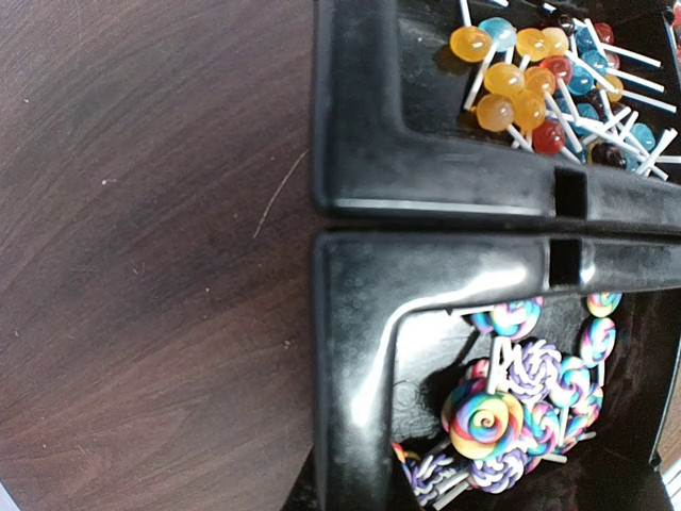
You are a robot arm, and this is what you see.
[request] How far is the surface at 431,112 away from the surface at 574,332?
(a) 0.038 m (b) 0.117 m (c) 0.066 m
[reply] b
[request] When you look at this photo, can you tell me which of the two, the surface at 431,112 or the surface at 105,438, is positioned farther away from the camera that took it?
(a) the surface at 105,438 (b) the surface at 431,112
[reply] a
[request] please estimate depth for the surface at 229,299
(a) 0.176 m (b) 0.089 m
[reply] a
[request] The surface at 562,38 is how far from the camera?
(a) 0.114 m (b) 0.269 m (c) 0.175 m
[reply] a
